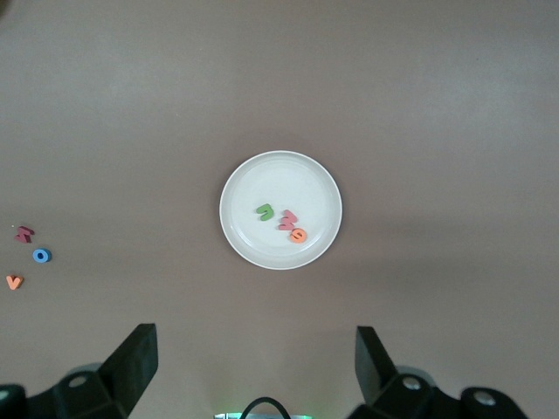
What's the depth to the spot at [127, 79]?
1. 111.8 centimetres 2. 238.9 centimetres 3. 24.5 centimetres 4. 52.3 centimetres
4. 52.3 centimetres
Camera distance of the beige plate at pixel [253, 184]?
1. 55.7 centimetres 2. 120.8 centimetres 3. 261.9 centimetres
1. 55.7 centimetres
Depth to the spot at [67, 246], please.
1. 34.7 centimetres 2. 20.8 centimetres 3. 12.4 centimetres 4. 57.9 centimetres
4. 57.9 centimetres
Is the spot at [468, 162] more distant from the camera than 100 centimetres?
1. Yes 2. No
2. No
